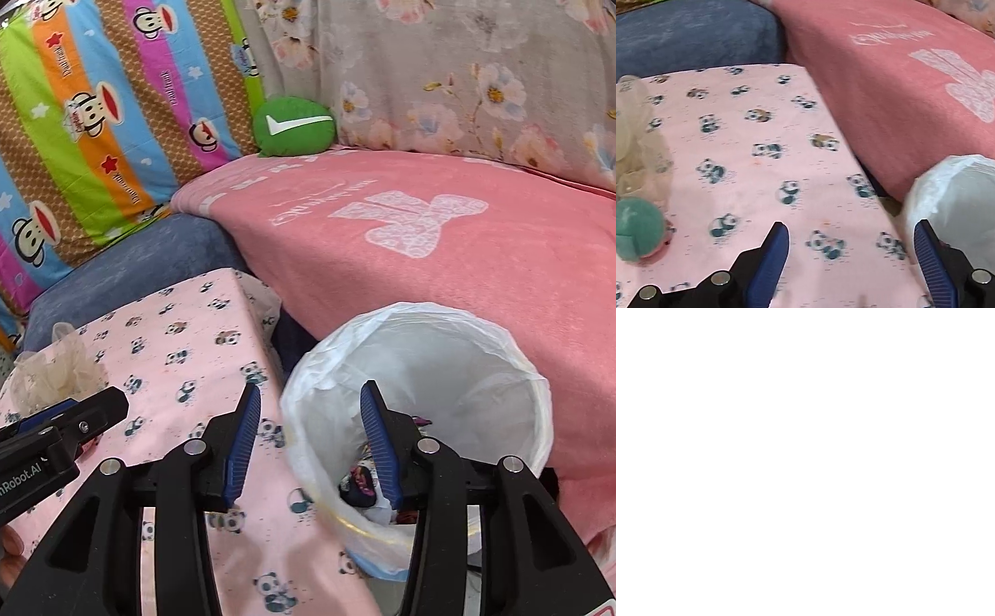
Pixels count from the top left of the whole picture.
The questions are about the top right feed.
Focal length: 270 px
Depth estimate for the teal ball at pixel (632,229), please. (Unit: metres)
It's roughly 0.197m from the lens.
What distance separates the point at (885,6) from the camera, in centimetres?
Roughly 72.3cm.
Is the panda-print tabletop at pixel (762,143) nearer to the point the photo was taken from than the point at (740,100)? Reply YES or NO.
YES
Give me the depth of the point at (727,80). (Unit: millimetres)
Approximately 422mm.
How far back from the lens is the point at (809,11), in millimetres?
Its depth is about 595mm.
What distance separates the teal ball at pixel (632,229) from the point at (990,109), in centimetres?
roughly 54.5cm
